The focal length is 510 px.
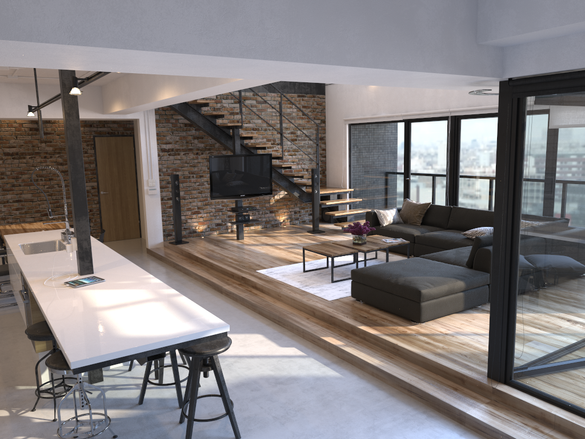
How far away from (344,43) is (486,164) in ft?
19.2

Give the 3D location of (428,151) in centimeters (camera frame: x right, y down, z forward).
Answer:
(230, -129, 858)

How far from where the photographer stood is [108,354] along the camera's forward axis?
8.04 ft

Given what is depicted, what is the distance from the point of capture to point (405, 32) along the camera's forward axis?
265 centimetres

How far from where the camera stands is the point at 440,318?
4.84 m

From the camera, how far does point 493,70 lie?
3.08 metres

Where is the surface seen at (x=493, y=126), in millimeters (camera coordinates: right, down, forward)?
(2975, -1486, 7482)

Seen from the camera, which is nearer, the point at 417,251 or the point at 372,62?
the point at 372,62

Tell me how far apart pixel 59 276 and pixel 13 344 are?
1575mm

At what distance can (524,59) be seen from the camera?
3.00 metres

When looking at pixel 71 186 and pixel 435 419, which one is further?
pixel 71 186

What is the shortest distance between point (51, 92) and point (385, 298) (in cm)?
612

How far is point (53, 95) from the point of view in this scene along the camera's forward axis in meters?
7.86

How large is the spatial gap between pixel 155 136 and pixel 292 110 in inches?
114

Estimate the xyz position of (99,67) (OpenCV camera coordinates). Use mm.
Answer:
(-885, -732, 2324)

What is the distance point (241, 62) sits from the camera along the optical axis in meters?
2.28

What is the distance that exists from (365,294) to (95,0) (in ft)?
13.1

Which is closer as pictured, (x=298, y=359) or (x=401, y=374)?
(x=401, y=374)

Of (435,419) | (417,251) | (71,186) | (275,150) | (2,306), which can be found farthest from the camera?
(275,150)

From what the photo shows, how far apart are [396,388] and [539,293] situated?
1299 mm

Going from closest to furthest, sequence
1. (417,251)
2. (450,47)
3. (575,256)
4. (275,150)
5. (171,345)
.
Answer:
(171,345), (450,47), (575,256), (417,251), (275,150)

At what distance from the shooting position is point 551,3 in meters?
2.57

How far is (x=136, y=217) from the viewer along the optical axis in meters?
10.6
